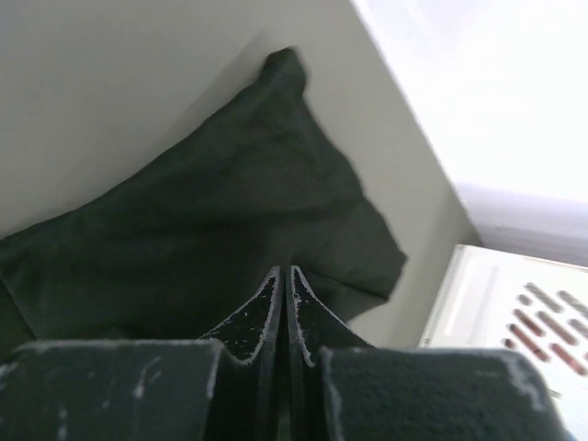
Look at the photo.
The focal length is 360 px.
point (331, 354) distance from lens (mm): 33
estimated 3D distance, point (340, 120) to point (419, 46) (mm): 58
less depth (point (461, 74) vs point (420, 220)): point (461, 74)
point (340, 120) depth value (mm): 184
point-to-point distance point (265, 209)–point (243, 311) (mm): 70
